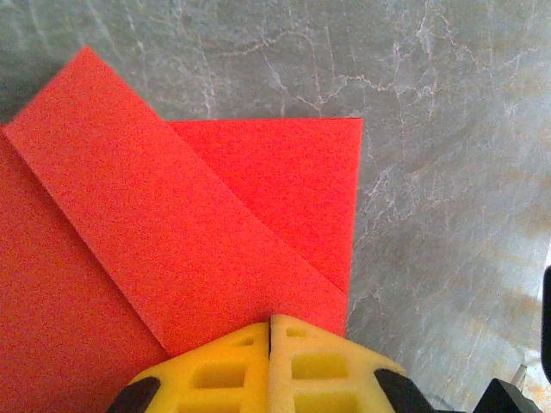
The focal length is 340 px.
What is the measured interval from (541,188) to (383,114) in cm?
35.6

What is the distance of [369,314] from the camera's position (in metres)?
0.135

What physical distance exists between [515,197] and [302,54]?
0.913 feet

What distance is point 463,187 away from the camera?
0.609 feet

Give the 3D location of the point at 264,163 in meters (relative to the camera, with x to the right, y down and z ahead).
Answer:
(-0.002, -0.010, 0.078)

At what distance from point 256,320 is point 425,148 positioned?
0.343 ft

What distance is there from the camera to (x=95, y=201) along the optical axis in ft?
0.179

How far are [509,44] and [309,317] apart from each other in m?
0.205

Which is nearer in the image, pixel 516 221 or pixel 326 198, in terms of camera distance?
pixel 326 198

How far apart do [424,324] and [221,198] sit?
160mm

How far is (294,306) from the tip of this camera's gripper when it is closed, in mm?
9

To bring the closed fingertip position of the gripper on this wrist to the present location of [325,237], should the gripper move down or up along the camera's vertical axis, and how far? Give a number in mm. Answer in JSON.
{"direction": "up", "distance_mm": 26}

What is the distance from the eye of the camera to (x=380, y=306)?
0.461 feet

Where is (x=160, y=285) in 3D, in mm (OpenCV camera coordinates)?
(-21, 15, 65)

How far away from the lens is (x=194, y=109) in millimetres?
67

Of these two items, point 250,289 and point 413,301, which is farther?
point 413,301

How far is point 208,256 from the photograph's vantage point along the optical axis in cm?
7.2

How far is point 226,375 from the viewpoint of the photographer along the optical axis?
7.1cm

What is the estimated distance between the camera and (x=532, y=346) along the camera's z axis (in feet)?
1.772

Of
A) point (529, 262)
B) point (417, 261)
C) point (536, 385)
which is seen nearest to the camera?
point (417, 261)

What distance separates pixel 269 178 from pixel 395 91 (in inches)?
2.65

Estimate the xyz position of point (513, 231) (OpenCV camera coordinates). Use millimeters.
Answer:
(216, 21, 298)

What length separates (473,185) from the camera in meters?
0.196

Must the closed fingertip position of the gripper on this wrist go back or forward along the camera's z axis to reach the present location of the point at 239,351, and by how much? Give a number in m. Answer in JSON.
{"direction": "back", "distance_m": 0.022}

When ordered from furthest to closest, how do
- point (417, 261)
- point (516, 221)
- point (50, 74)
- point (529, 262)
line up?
point (529, 262) → point (516, 221) → point (417, 261) → point (50, 74)

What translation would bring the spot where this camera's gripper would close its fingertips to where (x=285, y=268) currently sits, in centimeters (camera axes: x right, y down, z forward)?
(0.2, -1.9, -0.5)

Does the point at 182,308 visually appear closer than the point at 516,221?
Yes
